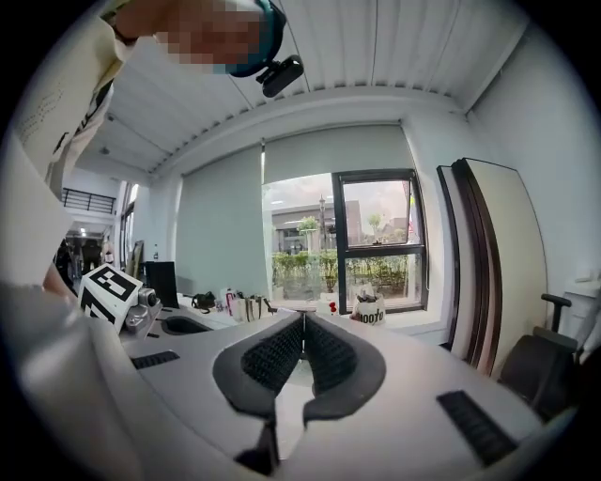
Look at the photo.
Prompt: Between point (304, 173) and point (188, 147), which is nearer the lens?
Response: Point (304, 173)

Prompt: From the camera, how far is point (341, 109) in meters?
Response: Approximately 1.44 metres

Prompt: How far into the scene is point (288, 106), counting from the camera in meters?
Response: Approximately 1.50 metres

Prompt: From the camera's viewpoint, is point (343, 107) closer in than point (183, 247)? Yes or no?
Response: Yes

